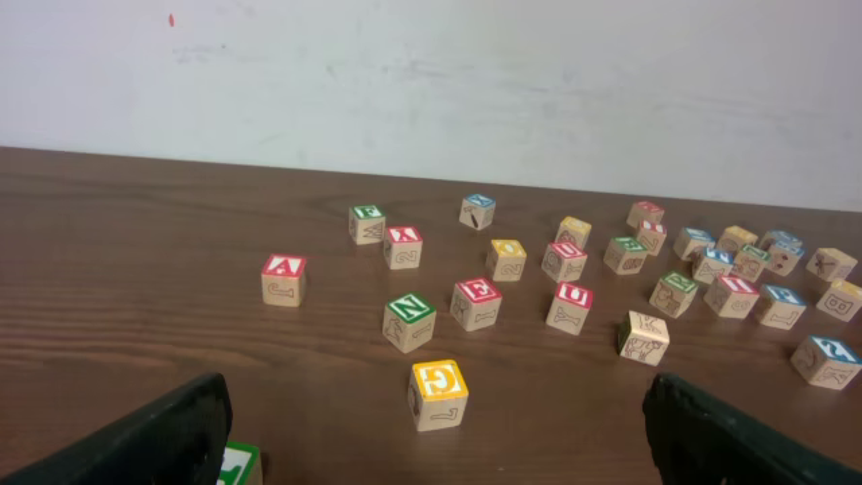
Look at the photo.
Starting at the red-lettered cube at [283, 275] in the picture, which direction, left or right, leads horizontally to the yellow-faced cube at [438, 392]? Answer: right
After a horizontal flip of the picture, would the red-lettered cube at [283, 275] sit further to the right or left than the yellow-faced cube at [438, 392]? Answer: right
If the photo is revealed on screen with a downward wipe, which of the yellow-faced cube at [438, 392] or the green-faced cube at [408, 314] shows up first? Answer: the green-faced cube
